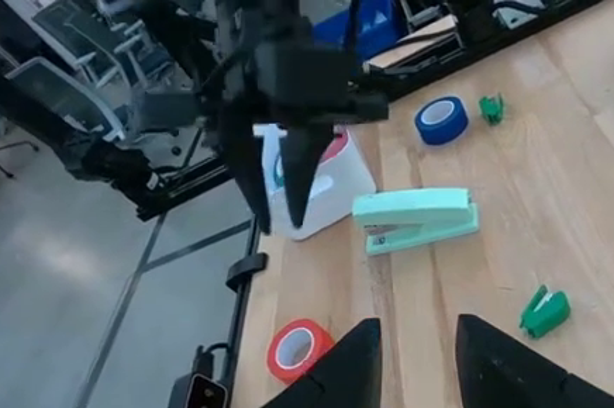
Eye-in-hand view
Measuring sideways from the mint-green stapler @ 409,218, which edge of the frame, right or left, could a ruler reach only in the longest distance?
left
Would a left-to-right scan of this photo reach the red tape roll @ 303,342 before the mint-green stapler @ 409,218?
yes
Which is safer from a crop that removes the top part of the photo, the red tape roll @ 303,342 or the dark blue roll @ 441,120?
the red tape roll
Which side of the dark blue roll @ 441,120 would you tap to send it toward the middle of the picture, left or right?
right
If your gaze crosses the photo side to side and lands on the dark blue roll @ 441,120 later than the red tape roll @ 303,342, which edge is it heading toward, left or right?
right
